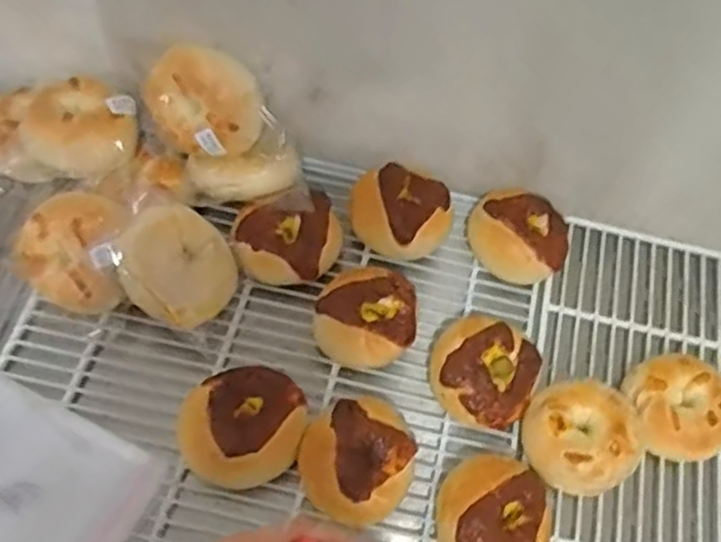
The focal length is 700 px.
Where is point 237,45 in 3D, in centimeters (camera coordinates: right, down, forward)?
(-10.7, -20.2, 65.4)

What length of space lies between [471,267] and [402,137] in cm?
15.5

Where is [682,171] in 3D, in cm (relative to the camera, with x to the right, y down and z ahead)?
(32.3, -9.9, 67.4)

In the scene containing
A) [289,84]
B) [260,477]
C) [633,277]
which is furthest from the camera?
[633,277]

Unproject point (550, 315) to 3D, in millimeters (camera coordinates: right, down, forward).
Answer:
(204, 47, 732)

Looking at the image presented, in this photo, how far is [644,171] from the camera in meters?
0.69

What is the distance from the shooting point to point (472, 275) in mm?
741

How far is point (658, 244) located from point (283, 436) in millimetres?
465

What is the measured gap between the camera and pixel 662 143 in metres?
0.65

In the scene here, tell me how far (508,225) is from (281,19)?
29.3cm

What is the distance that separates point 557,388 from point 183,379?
36.3 cm

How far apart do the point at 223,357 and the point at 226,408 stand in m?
0.09

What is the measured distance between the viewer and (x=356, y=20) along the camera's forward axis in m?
0.65

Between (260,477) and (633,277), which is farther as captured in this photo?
(633,277)

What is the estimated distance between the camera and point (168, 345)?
70.4cm

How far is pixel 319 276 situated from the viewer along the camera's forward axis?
0.73 meters

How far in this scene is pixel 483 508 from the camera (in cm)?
58.9

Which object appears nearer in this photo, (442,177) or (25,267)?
(25,267)

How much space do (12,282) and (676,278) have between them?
2.244 feet

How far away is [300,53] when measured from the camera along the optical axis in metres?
0.66

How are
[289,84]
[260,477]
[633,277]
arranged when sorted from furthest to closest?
[633,277], [289,84], [260,477]

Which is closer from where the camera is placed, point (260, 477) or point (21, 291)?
point (260, 477)

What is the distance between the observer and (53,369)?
2.260ft
